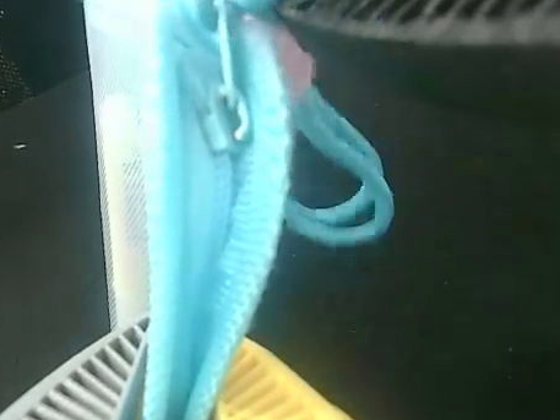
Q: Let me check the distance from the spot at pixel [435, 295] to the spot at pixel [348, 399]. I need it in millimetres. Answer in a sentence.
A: Between the spot at pixel [435, 295] and the spot at pixel [348, 399], the distance is 69 mm.
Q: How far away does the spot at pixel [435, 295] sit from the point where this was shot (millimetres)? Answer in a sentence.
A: From the lens, the spot at pixel [435, 295] is about 289 mm away.
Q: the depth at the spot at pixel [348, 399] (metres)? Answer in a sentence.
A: The spot at pixel [348, 399] sits 0.264 m from the camera.
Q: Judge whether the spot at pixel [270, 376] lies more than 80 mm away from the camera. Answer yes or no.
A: yes
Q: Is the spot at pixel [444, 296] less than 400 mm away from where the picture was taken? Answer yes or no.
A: yes
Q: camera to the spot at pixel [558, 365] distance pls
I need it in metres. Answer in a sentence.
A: Relative to the camera, the spot at pixel [558, 365] sits at a depth of 0.255 m.
